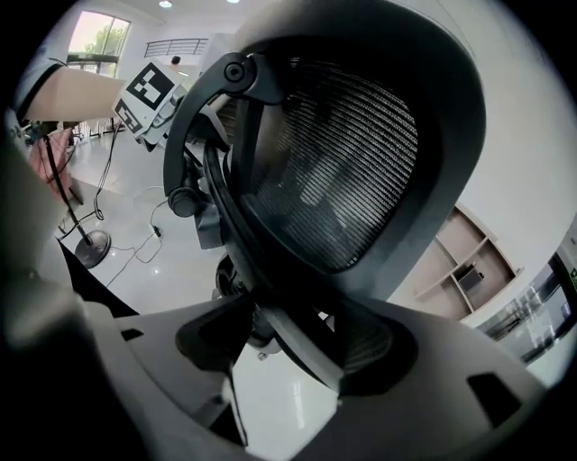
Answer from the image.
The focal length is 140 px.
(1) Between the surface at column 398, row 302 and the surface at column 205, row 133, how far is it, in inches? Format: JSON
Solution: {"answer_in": 40.1}
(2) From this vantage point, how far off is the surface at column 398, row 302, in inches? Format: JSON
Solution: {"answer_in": 22.7}
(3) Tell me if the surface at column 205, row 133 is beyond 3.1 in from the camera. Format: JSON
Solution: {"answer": true}
